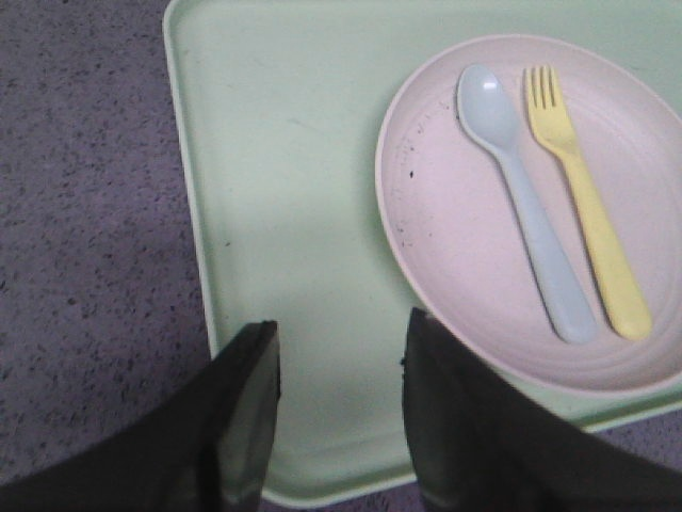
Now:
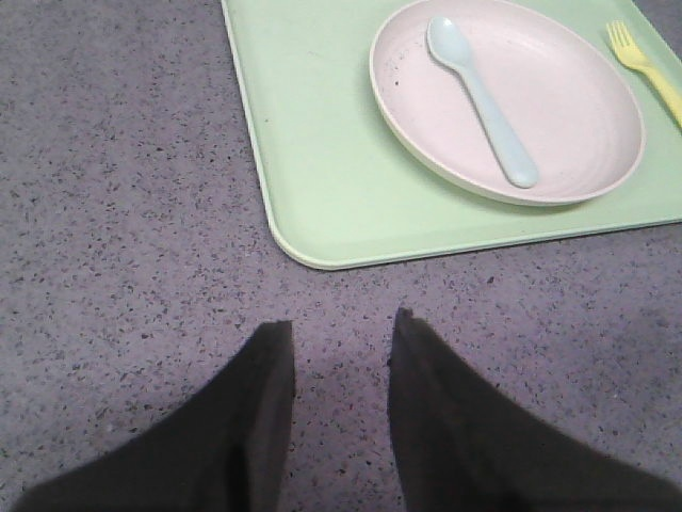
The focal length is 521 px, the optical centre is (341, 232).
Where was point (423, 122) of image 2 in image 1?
[444, 236]
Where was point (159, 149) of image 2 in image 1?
[71, 302]
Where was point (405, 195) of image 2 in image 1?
hidden
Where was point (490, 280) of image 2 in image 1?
hidden
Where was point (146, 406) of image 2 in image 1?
out of view
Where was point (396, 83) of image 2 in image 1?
[411, 174]
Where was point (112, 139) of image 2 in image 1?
[2, 288]
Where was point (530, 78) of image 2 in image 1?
[588, 155]
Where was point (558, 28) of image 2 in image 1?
[635, 87]
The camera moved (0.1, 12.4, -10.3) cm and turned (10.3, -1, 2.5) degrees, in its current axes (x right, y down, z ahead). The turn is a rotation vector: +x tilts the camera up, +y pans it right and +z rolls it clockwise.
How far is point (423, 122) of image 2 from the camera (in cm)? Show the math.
Same point in image 1: (444, 236)
Lens distortion: small
With the camera's turn undone = (444, 236) rotated by (-10.3, 1, -2.5) degrees = (457, 326)
Shift in y = 326 - 122 = 204 px
Pixels from centre = 326 - 232 = 94 px
Depth = (focal length * move down - pixels from centre * move ahead) / shift = (521 * 12.4 - 94 * (-10.3)) / 204 = (6460.4 - (-968.2)) / 204 = 7428.6 / 204 = 36.4 cm
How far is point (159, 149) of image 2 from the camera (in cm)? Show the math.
Same point in image 1: (71, 302)
Lens distortion: small
With the camera's turn undone = (71, 302) rotated by (-10.3, 1, -2.5) degrees = (76, 412)
Shift in y = 412 - 149 = 263 px
Pixels from centre = 412 - 232 = 180 px
Depth = (focal length * move down - pixels from centre * move ahead) / shift = (521 * 12.4 - 180 * (-10.3)) / 263 = (6460.4 - (-1854)) / 263 = 8314.4 / 263 = 31.6 cm
